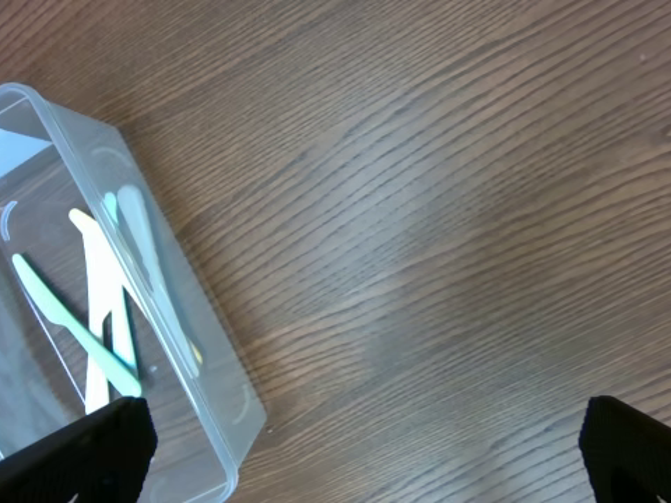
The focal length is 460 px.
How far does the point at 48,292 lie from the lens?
0.428 metres

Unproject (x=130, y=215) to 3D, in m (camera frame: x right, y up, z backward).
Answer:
(-0.171, 0.030, -0.389)

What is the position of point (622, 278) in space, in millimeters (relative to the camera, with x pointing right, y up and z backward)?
(219, -21, -332)

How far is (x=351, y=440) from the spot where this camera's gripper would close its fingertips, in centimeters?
32.3

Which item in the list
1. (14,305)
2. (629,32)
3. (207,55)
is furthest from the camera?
(14,305)

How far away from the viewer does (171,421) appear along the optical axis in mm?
423

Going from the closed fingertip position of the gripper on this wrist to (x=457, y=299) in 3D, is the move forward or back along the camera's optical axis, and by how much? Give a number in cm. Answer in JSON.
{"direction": "forward", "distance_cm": 26.5}

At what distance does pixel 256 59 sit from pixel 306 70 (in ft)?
0.144

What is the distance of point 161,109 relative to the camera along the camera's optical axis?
0.396 meters

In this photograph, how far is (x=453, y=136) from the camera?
34.8 centimetres

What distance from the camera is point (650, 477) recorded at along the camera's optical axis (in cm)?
7.0

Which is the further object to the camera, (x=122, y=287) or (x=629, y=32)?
(x=122, y=287)

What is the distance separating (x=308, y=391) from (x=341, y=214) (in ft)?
0.511

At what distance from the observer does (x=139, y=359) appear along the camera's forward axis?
423 mm

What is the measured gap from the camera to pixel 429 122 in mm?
351

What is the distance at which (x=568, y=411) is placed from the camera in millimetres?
351

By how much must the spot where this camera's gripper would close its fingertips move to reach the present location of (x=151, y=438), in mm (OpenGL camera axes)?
(-44, -5, -4)

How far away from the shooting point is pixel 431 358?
0.369 meters

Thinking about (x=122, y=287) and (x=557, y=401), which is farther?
(x=122, y=287)

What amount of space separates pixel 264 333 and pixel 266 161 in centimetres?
14.7

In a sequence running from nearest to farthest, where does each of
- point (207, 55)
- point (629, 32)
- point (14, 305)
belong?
point (629, 32)
point (207, 55)
point (14, 305)

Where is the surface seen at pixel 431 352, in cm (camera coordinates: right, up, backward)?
(7.9, -8.3, -36.9)

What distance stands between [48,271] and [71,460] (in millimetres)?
424

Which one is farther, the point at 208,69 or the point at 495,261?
the point at 208,69

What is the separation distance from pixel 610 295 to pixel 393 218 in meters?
0.177

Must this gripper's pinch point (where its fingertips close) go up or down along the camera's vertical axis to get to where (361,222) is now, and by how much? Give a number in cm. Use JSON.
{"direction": "up", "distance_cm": 5.8}

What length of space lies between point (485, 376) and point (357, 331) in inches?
4.35
